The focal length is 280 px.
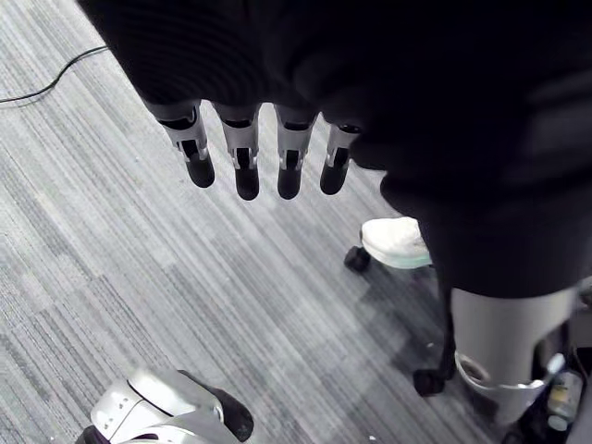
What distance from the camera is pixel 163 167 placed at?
0.65m

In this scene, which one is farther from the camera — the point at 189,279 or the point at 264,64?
the point at 189,279

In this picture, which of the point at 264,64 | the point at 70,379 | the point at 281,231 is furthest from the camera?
the point at 281,231

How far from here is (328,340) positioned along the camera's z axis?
64.1 cm

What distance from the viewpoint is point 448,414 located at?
0.67m

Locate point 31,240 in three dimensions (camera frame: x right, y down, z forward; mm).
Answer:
(-510, 16, 522)

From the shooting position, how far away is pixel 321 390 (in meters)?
0.60

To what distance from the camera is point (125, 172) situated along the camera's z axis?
2.013 ft

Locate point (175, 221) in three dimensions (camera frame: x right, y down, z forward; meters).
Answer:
(-0.283, -0.021, 0.618)

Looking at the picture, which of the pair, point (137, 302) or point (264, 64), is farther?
point (137, 302)

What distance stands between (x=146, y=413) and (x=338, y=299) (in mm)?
482

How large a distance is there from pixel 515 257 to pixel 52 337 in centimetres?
67.2

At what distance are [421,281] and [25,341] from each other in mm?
860

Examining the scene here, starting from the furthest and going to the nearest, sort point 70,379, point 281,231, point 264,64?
point 281,231 → point 70,379 → point 264,64

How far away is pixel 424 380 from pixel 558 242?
0.69 metres

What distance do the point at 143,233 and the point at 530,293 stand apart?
0.65 metres

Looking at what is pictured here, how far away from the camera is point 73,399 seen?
18.66 inches

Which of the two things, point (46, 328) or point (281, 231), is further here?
point (281, 231)

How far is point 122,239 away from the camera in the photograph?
0.57 meters

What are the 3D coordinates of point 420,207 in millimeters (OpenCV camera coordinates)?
(26, -5, 62)

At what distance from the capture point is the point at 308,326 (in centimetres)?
63.8

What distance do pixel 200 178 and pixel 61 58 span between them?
78.9cm

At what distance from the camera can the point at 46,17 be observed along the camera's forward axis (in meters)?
0.66
